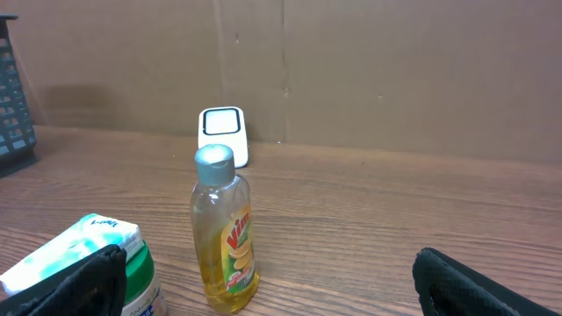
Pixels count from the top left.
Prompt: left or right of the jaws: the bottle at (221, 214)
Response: left

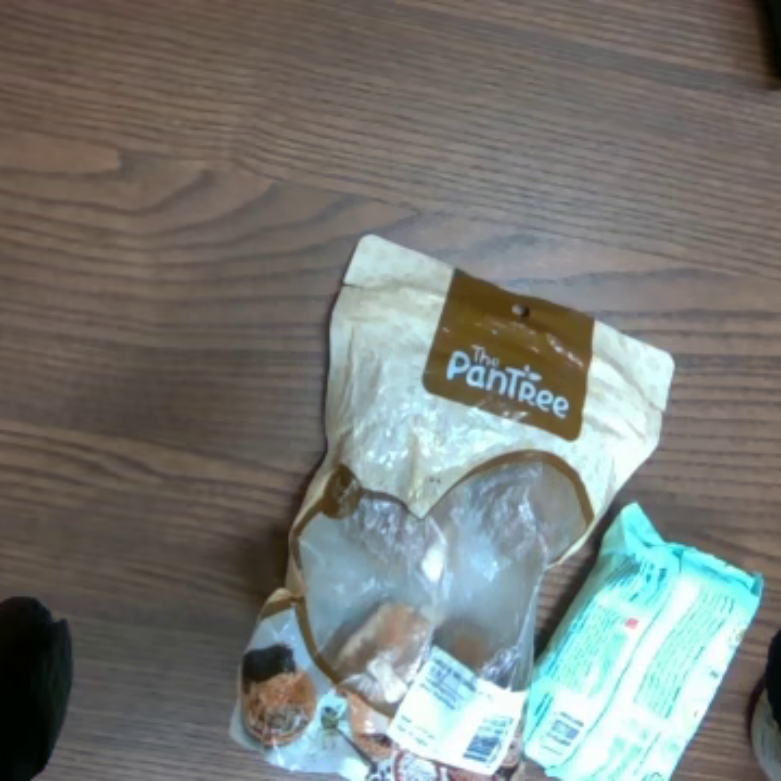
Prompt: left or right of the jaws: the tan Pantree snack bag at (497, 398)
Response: right

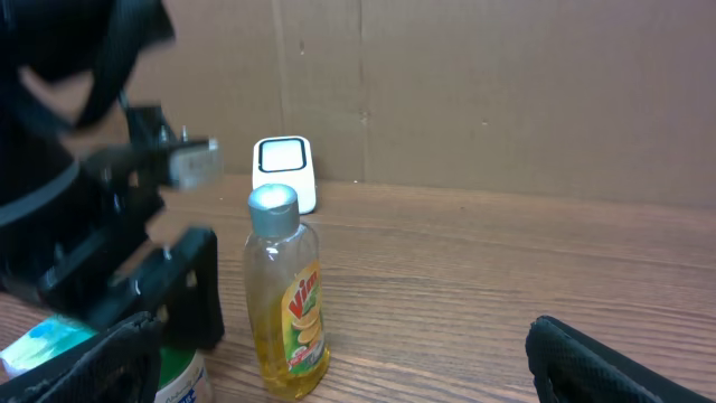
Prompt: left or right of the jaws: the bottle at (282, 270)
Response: left

